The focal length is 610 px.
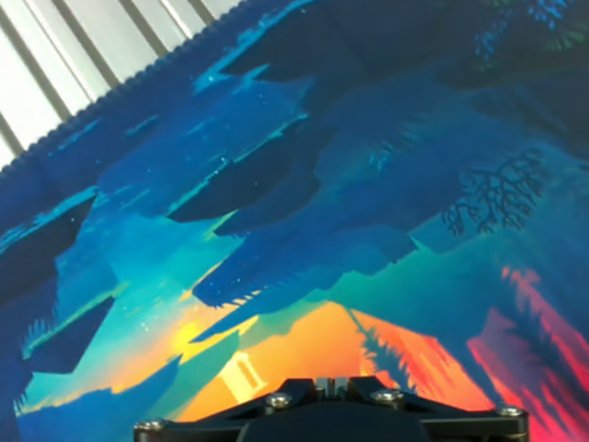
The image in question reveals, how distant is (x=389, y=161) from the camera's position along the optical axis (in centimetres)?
40.4

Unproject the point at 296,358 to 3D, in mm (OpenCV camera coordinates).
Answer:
(1, 87, 385)

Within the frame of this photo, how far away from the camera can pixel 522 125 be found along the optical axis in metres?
0.399

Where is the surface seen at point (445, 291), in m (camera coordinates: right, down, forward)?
(0.096, 0.045, 0.383)

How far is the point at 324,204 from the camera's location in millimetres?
403

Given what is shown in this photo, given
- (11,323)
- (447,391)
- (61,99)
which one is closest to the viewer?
(447,391)

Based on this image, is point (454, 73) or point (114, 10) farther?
point (114, 10)

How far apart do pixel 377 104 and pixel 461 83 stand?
5.9 cm

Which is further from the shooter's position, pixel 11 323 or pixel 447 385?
pixel 11 323

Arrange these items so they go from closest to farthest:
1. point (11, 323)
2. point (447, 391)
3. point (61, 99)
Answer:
point (447, 391), point (11, 323), point (61, 99)

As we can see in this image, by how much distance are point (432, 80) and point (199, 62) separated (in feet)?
0.533

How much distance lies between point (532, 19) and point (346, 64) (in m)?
0.132

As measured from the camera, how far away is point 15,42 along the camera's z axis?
453 millimetres

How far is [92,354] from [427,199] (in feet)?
0.781

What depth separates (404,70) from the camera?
41.6 cm

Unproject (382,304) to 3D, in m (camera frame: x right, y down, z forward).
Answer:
(0.056, 0.054, 0.386)

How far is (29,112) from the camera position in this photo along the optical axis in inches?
17.34

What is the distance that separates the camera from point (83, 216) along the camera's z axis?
1.377 ft

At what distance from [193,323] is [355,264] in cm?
11.1

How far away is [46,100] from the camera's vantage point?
0.441m

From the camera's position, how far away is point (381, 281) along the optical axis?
1.275 feet

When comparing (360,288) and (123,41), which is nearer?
(360,288)

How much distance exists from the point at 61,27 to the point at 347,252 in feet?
0.857
